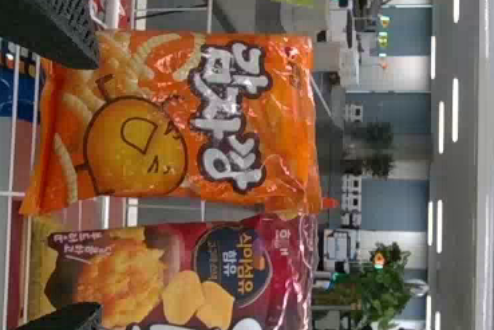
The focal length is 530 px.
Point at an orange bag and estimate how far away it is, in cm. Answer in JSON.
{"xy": [182, 113], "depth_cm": 41.1}
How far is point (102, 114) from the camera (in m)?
0.390
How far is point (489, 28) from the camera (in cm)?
45.3
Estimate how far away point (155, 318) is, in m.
0.409
